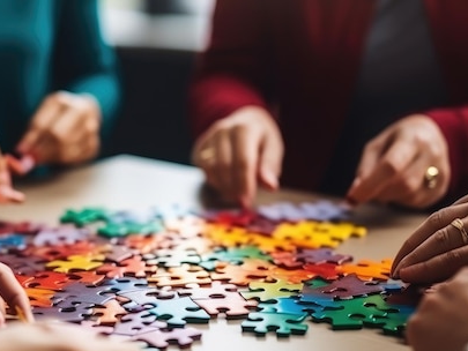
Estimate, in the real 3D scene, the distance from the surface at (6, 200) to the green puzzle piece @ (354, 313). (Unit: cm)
about 58.7 cm

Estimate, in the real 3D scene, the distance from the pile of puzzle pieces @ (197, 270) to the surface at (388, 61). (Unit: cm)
about 59.6 cm

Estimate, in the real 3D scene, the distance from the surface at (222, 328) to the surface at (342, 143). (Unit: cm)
about 73.1 cm

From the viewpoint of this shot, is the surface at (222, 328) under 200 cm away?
yes

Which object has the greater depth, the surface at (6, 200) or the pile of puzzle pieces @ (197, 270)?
the surface at (6, 200)

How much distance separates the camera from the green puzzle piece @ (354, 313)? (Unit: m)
about 1.337 m

